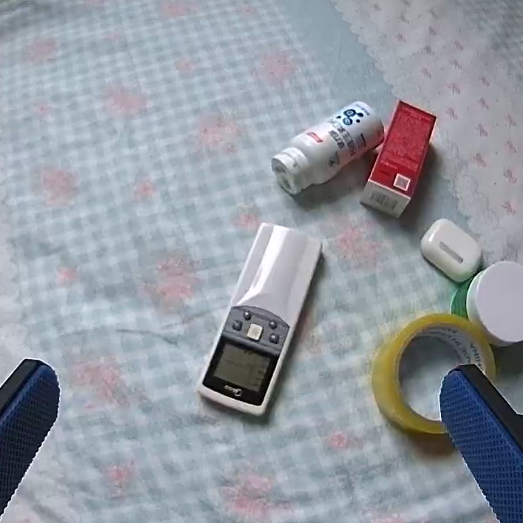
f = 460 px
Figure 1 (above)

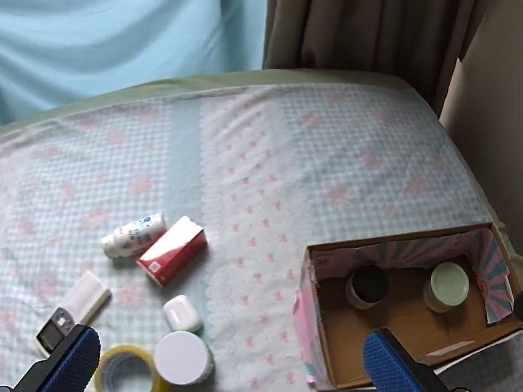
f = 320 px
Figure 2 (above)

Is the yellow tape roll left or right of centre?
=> left
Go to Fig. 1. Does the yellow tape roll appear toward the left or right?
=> right
